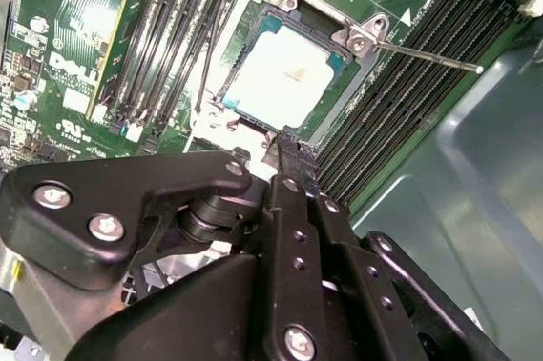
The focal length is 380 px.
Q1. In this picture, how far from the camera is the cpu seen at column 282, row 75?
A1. 192 millimeters

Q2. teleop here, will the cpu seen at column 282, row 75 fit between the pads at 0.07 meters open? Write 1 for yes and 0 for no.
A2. 1

